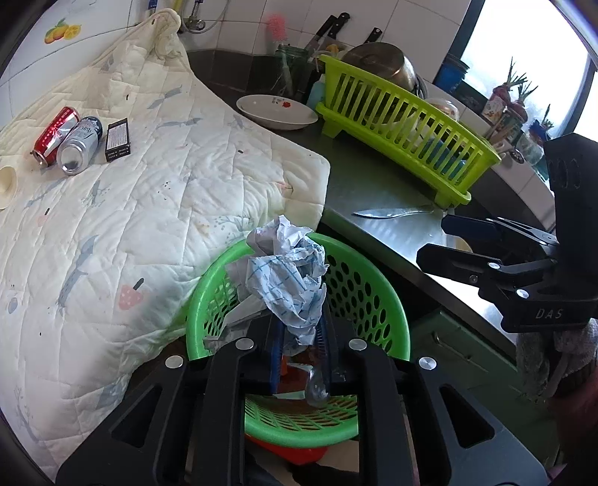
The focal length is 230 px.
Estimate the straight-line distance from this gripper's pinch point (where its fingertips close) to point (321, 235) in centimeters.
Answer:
20.3

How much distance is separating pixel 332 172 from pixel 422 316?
30.5cm

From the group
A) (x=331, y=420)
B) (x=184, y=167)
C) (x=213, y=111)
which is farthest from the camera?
(x=213, y=111)

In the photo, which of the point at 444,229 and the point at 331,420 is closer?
the point at 444,229

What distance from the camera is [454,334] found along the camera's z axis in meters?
0.328

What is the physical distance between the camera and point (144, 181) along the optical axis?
245 millimetres

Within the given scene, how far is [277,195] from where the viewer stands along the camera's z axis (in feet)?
0.995

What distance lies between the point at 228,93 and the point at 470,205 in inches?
31.09

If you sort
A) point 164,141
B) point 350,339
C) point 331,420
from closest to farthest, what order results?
point 350,339
point 331,420
point 164,141

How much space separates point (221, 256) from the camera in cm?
25.3

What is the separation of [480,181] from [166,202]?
2.669 feet

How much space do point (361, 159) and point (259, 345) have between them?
45.2 centimetres

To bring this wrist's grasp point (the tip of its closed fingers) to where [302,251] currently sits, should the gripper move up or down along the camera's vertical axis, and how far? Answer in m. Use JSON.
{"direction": "up", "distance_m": 0.030}

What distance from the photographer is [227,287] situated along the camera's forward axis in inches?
11.39

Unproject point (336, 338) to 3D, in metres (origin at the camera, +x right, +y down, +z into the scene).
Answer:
(0.013, 0.037, 0.082)

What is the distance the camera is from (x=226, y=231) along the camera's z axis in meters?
0.246

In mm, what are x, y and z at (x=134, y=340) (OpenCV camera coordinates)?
(-158, 94, 161)

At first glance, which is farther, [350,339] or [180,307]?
[180,307]

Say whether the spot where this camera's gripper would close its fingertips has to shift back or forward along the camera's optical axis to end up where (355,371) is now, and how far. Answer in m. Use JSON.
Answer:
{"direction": "back", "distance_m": 0.063}

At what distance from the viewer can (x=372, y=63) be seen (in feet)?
1.142

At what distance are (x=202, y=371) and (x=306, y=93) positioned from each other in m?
0.725

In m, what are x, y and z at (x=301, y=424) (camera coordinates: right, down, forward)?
(0.000, 0.213, 0.207)

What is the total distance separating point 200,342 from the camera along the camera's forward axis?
0.202 metres

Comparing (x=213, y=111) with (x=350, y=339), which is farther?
(x=213, y=111)

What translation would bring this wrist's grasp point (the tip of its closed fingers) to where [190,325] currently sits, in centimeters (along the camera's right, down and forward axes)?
(-11.1, 5.0, 7.1)

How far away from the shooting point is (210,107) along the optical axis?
38.5cm
